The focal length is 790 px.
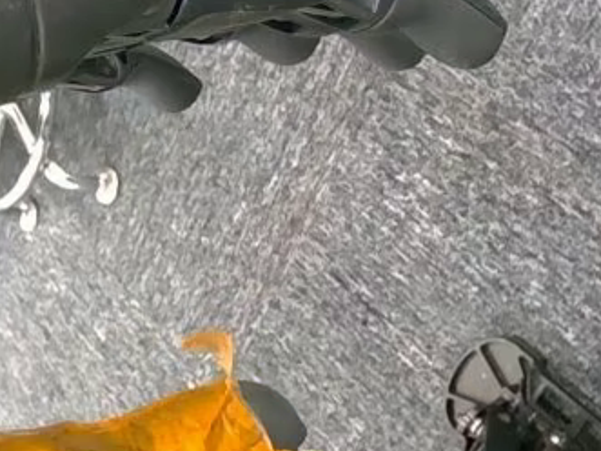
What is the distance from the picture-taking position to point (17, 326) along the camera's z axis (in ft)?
3.339

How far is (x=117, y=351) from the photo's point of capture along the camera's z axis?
2.868 feet

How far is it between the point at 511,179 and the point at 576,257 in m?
0.072

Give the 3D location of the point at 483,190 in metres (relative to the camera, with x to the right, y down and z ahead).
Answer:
(0.132, -0.025, 0.570)

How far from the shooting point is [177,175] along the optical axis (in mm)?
799

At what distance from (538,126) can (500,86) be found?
4.2cm

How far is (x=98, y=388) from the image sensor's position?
0.897 m

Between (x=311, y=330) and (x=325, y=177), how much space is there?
0.436ft

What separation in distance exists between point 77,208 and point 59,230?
46 millimetres

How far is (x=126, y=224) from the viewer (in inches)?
33.71

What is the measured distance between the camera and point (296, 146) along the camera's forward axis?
691 mm

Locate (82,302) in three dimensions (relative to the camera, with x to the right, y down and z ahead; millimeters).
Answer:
(-258, 92, 917)

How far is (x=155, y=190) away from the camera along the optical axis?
823mm

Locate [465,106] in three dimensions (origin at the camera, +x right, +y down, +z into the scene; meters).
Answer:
(0.121, -0.087, 0.581)

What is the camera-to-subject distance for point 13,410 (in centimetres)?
103.2

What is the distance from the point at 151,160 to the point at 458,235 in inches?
14.70

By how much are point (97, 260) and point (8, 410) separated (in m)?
0.301

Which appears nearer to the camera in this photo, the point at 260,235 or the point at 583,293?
the point at 583,293

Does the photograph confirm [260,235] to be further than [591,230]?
Yes

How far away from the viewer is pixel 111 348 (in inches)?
34.55
